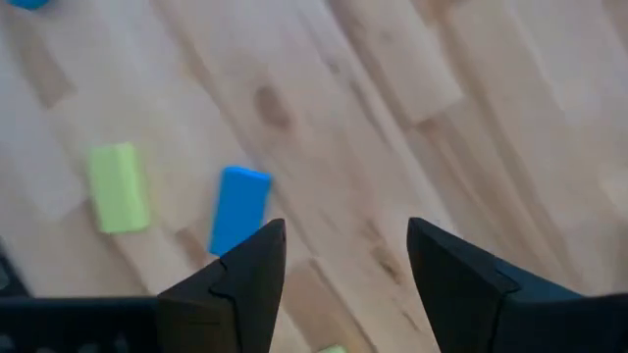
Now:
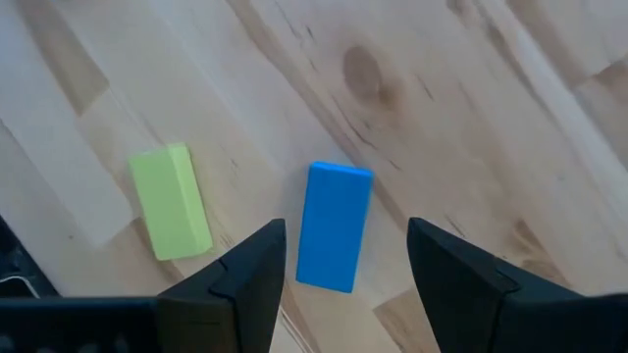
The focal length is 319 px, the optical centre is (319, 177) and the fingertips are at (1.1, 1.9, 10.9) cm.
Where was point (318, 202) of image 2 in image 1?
[228, 195]
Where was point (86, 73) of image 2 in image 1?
[57, 78]
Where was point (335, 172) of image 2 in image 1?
[243, 175]
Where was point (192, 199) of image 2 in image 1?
[135, 187]
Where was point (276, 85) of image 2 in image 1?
[205, 106]
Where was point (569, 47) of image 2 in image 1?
[402, 104]
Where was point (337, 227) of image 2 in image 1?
[241, 215]
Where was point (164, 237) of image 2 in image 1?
[111, 215]
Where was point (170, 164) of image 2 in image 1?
[119, 159]
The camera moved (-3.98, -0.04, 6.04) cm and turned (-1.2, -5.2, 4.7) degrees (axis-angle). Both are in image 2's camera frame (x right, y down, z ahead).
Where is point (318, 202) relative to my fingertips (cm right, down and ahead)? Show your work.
Match in image 1: (228, 195)
Lens distortion: small
With the camera's turn undone = (228, 195) rotated by (1.2, 5.2, -4.7) degrees = (260, 194)
Disparity in x = 260 − 318 = -58 px
Pixels from centre = 260 − 319 = -59 px
Depth = (focal length × move right − pixels from centre × move ahead) ÷ disparity = (319 × (-3.98) − (-59) × 6.04) ÷ (-58) = (-1269.62 − (-356.36)) ÷ (-58) = -913.26 ÷ (-58) = 15.7 cm
Right of the camera = (x − centre x) × depth ÷ focal length = (318 − 319) × 15.7 ÷ 319 = 0.0 cm
Down from the camera = (y − centre y) × depth ÷ focal length = (202 − 177) × 15.7 ÷ 319 = 1.2 cm
Offset = (right, down, depth) − fingertips = (0.0, 1.2, 15.7) − (1.1, 1.9, 10.9) = (-1.1, -0.7, 4.8) cm
Between the fingers? no
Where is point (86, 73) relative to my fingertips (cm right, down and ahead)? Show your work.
Match in image 1: (57, 78)
Lens distortion: small
With the camera's turn undone = (57, 78) rotated by (1.2, 5.2, -4.7) degrees = (94, 97)
Disparity in y = 97 − 73 = 24 px
Pixels from centre = 97 − 177 = -80 px
Depth = (focal length × move down − pixels from centre × move ahead) ÷ disparity = (319 × (-0.04) − (-80) × 6.04) ÷ 24 = (-12.76 − (-483.2)) ÷ 24 = 470.44 ÷ 24 = 19.6 cm
Right of the camera ≈ -14.5 cm
Down from the camera ≈ -6.5 cm
Offset = (right, down, depth) − fingertips = (-14.5, -6.5, 19.6) − (1.1, 1.9, 10.9) = (-15.6, -8.4, 8.7) cm
Between the fingers? no
